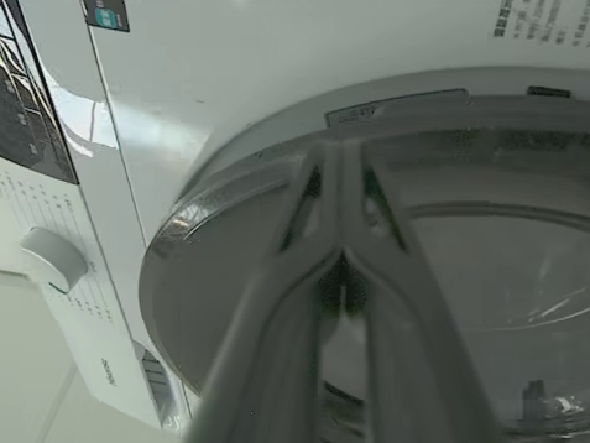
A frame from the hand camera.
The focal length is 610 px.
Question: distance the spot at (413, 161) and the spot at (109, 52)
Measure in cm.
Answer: 16.6

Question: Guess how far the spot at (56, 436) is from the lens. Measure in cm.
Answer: 138.3

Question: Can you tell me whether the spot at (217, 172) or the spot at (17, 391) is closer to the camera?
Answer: spot at (217, 172)

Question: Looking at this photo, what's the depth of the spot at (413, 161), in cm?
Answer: 27.4

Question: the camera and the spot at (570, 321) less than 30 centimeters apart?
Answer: No

